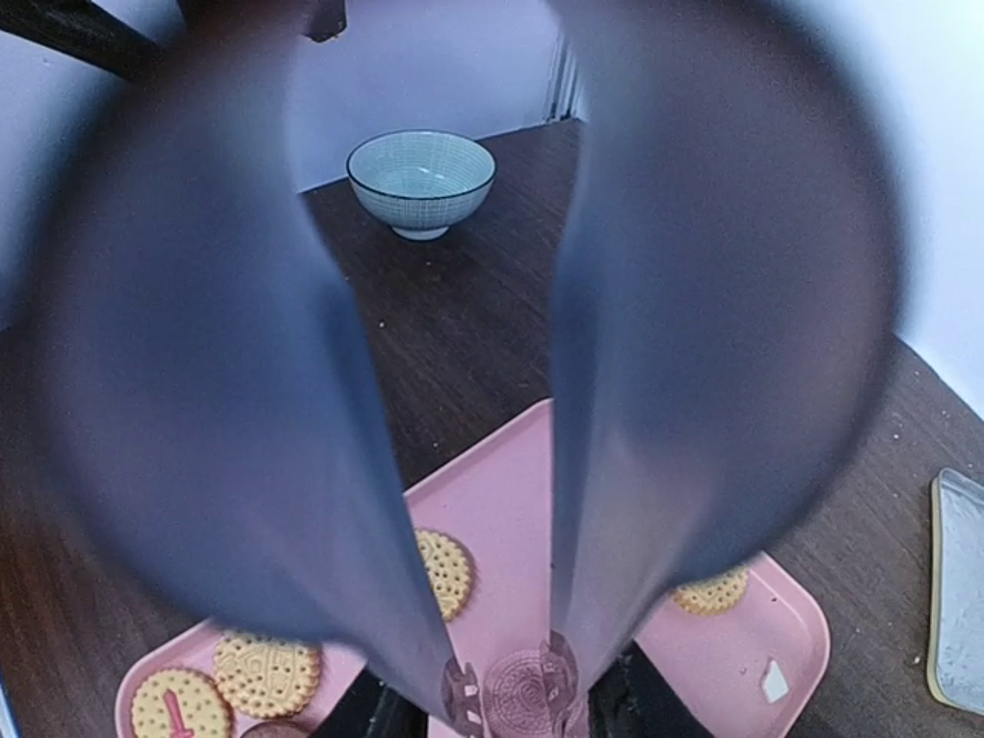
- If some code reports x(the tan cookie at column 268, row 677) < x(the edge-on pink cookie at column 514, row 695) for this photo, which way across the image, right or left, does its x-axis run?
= right
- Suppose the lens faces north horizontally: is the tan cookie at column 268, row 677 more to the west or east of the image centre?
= west
